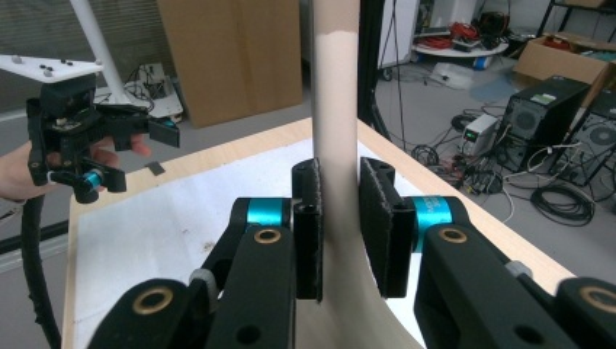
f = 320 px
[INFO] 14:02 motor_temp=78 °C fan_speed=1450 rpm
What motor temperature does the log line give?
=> The motor temperature is 78 °C.
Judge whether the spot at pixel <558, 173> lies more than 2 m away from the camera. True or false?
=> False.
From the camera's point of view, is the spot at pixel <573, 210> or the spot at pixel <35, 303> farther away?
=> The spot at pixel <573, 210>.
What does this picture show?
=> A black robotic gripper holds a smooth, pale, pole-like object that widens toward the bottom, above a table in a cluttered room.
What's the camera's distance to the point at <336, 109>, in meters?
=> 0.10 m.
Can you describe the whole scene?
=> In the foreground, a black gripper with blue-banded fingers is closed around a pale beige object that flares out near the bottom. Behind it is a wood-edged table with a white surface, and on the left a person's hand is by another black gripper-like device. The room around it has a large brown panel, cardboard boxes, black electronic equipment and tangled cables on a grey floor.
